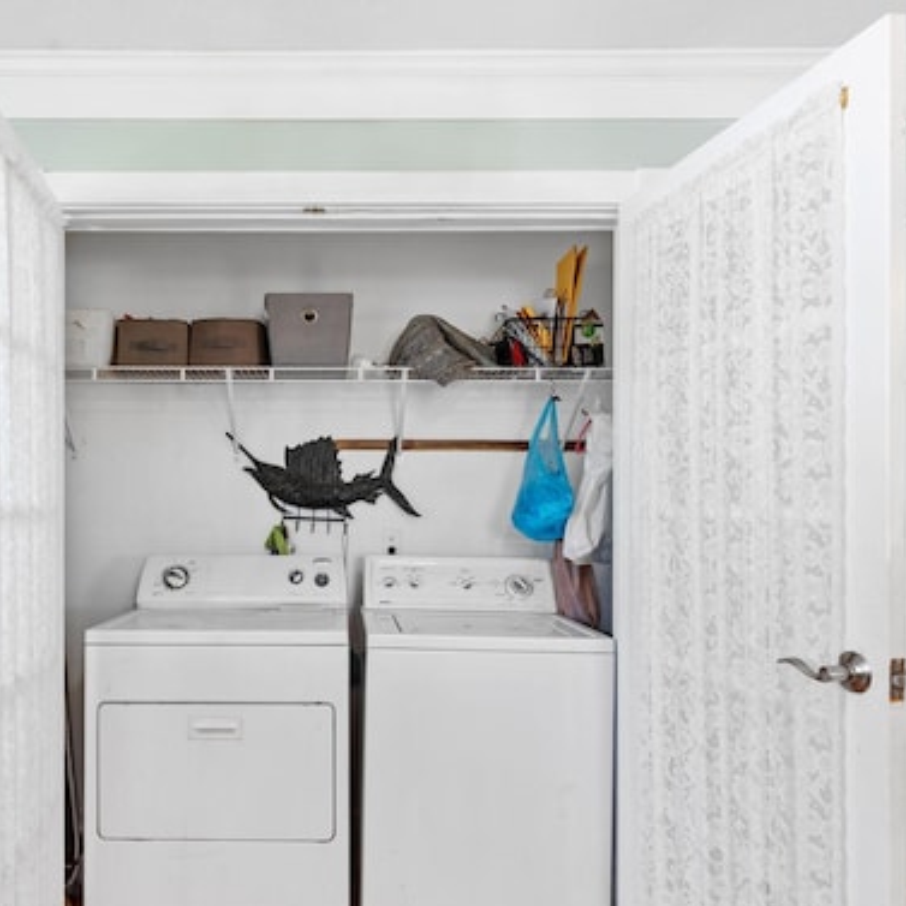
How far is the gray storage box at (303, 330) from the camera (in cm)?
278.0
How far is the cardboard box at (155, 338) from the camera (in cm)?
282.2
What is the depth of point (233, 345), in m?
2.814
